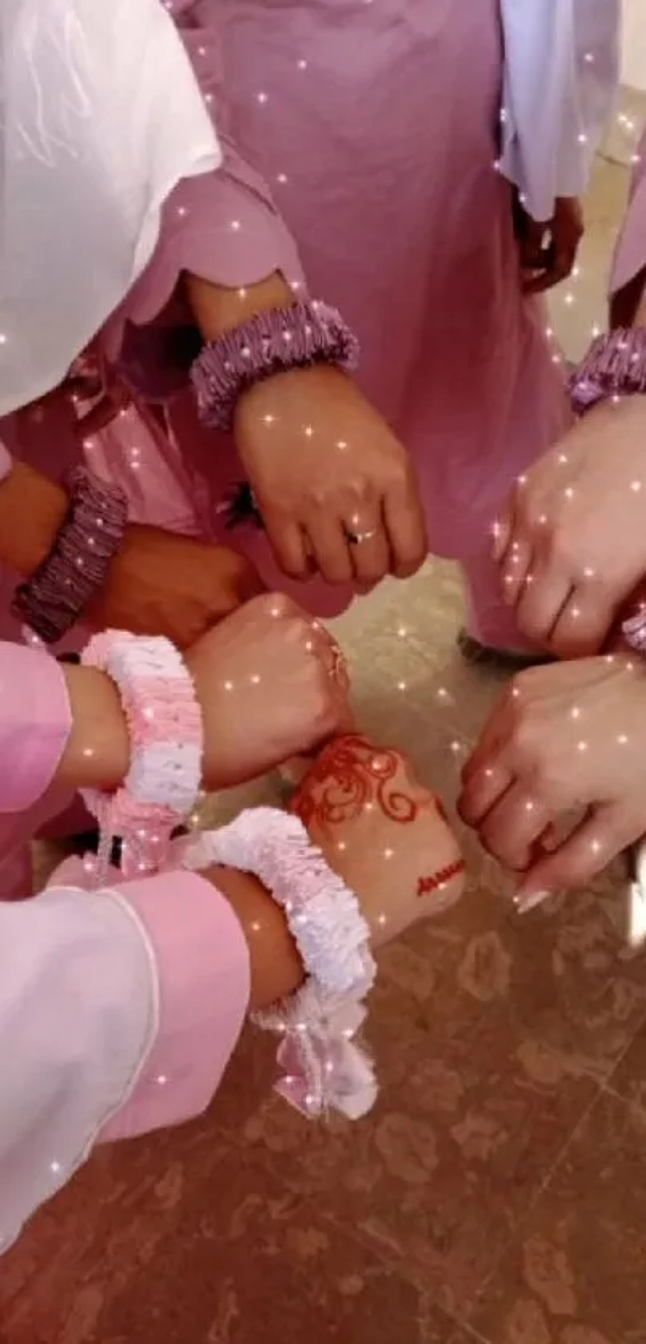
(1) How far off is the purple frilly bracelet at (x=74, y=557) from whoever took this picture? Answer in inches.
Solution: About 45.8 in
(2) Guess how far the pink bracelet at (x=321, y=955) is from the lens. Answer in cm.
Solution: About 104.8 cm
